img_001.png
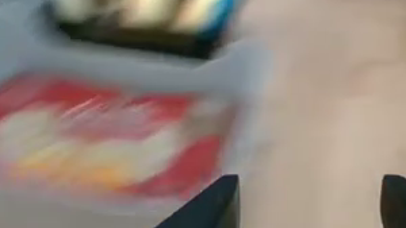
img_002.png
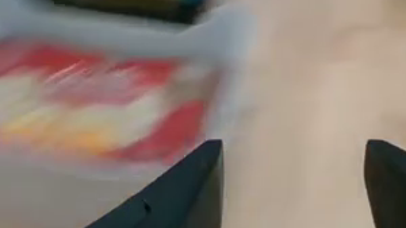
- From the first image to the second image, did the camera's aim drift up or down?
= down
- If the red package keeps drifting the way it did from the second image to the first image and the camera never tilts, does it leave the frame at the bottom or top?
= bottom
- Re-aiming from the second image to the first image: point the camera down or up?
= up
